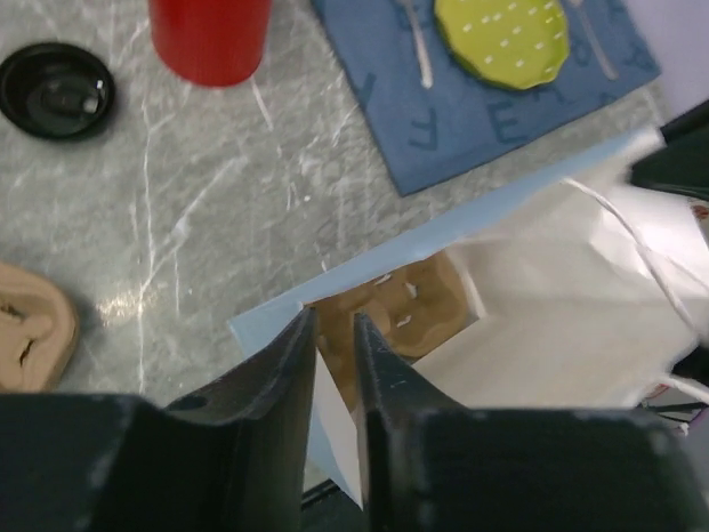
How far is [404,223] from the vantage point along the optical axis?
18.87 inches

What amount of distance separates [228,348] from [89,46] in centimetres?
30.5

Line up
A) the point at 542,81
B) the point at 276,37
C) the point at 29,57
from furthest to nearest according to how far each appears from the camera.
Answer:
the point at 542,81, the point at 276,37, the point at 29,57

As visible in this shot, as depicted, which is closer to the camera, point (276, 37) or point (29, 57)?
point (29, 57)

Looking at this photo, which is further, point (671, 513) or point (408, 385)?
point (408, 385)

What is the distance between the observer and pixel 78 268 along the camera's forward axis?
369 millimetres

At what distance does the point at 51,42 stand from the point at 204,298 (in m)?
0.250

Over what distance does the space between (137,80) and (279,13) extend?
16.8cm

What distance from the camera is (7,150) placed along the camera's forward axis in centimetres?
36.7

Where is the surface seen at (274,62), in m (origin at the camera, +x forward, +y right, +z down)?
(0.463, -0.083, -0.212)

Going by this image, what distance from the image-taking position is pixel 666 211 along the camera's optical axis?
239 mm

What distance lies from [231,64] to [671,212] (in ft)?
1.208

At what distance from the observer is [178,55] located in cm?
39.8

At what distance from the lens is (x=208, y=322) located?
396 millimetres

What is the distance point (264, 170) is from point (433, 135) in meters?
0.196

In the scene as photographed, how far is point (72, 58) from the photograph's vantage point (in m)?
0.381

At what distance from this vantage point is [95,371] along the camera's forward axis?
36.0 cm

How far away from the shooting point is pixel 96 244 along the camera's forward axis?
0.377m

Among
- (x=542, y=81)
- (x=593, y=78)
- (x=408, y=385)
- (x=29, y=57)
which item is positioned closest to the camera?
(x=408, y=385)

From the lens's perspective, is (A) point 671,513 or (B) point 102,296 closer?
(A) point 671,513

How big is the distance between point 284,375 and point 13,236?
36.9 cm

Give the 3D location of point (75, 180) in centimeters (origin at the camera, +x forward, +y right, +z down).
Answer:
(38.0, -24.0, -7.3)

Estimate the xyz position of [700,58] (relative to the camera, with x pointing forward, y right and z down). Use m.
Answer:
(0.652, 0.507, -0.303)
